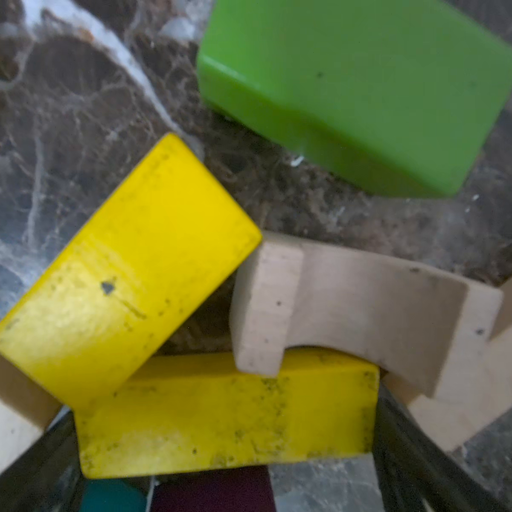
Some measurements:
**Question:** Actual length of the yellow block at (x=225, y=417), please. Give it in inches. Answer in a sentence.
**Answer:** Measured end to end, the yellow block at (x=225, y=417) is approximately 3.4 inches.

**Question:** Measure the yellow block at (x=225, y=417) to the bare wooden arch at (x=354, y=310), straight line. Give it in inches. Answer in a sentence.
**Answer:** Going straight from the yellow block at (x=225, y=417) to the bare wooden arch at (x=354, y=310) covers 1.9 inches.

